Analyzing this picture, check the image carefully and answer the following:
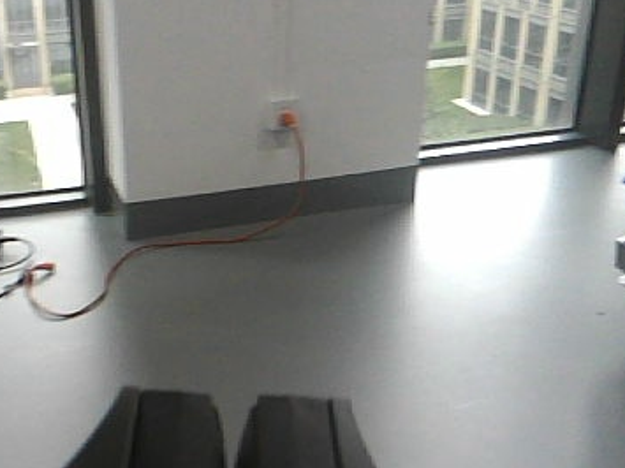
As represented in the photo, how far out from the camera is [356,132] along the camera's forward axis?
2.60 metres

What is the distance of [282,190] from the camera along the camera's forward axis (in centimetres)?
253.0

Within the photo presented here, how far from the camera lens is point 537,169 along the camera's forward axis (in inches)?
118.48

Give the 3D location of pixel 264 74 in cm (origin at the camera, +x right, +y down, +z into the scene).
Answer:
(-13.1, -43.6, 239.6)

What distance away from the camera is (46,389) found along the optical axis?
172.6 centimetres

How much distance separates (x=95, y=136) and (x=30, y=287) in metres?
0.63

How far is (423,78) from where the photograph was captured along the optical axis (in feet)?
8.75

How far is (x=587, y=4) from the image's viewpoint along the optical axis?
3.15 metres

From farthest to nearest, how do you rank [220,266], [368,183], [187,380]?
[368,183] > [220,266] > [187,380]

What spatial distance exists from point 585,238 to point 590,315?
0.45m

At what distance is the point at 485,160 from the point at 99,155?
4.332 feet

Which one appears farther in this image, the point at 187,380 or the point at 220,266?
the point at 220,266

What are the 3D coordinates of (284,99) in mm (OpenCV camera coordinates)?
(-80, -375, 2443)

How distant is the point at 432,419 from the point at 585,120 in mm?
1819

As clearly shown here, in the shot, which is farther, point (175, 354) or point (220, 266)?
point (220, 266)

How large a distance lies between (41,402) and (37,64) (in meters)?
1.20

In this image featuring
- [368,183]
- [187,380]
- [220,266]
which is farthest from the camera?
[368,183]

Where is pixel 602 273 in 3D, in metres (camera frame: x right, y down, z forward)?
(0.712, 0.100, 2.266)

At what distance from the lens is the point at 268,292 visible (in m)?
2.15

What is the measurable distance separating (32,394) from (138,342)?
0.956 ft

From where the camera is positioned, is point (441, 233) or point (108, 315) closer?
point (108, 315)

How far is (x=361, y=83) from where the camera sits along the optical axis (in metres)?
2.56

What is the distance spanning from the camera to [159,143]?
7.745 ft
